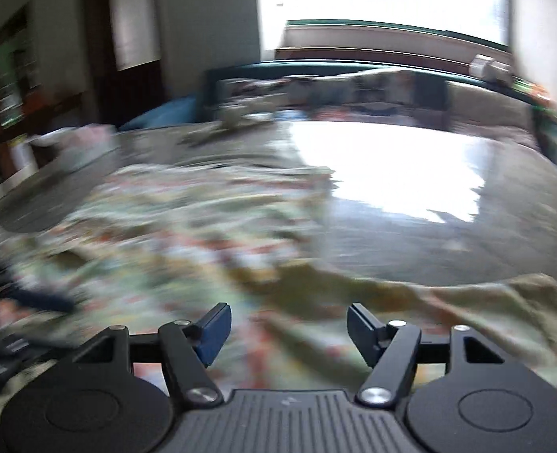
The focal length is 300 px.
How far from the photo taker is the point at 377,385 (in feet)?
0.18

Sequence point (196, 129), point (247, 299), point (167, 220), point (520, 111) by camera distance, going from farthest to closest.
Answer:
point (520, 111), point (196, 129), point (167, 220), point (247, 299)

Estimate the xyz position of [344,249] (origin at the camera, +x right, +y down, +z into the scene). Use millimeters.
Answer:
(56, 20, 247)

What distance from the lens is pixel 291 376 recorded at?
6.00 inches

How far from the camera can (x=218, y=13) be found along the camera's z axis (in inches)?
62.72

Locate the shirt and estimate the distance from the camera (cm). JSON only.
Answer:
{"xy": [193, 240], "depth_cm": 27.2}

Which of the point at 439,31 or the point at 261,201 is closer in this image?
the point at 261,201

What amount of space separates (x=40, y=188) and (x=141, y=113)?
2.17 metres

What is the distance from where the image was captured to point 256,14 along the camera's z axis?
5.174 feet

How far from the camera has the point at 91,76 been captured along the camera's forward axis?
199.2cm

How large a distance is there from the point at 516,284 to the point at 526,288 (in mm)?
11

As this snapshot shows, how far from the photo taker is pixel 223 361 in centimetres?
15.8

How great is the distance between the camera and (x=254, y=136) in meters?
0.52

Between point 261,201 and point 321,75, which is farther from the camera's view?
point 321,75

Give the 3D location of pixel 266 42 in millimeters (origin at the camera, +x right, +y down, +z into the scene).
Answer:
(-89, -1237, 1715)

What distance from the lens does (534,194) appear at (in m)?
0.31

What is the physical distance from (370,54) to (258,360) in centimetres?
214.7

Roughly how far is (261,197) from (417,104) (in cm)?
163.3
